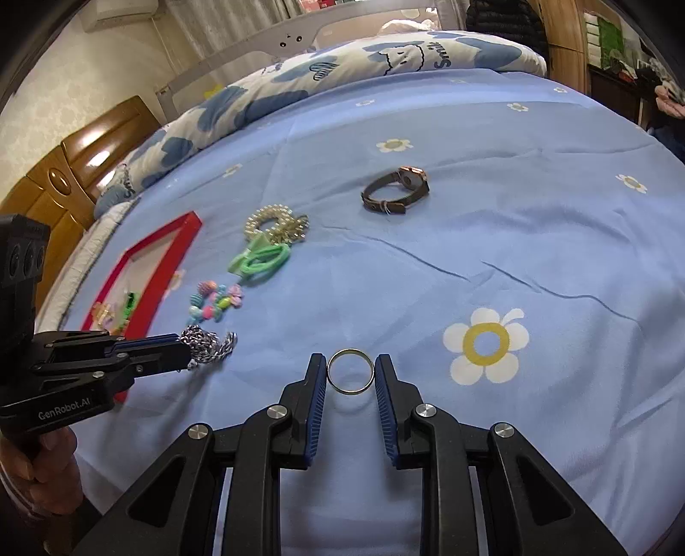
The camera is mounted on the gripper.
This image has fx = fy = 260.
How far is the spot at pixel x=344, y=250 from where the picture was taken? About 20.8 centimeters.
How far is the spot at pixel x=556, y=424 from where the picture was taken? About 8.1 centimeters.
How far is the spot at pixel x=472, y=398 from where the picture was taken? About 10.8 centimeters.
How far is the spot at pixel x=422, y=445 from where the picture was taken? About 6.8 centimeters.
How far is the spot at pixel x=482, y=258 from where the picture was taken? About 16.1 centimeters.
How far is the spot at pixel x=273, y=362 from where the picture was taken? About 16.0 centimeters.
